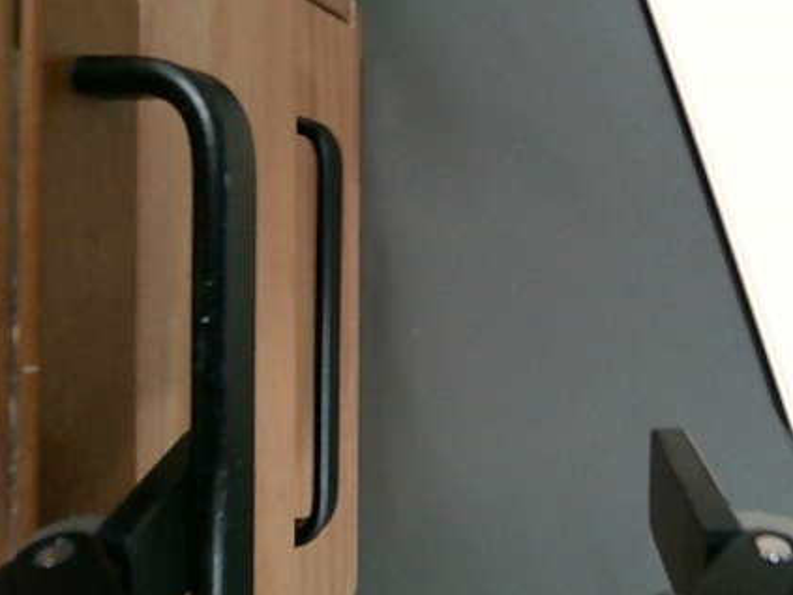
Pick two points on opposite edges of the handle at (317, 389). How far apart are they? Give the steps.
Real size: about 16.2 cm
Endpoints: (317, 535), (319, 123)
Size in pixels = sqrt((319 - 317)^2 + (535 - 123)^2) = 412 px
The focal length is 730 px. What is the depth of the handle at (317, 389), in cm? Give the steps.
Distance from the camera = focal length * real size / size in pixels = 730 * 16.2 / 412 = 28.7 cm
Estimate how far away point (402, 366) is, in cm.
41.4
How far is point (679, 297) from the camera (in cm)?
38.5
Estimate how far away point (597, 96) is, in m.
0.391
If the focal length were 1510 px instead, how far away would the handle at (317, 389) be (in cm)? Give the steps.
Distance from the camera = focal length * real size / size in pixels = 1510 * 16.2 / 412 = 59.4 cm
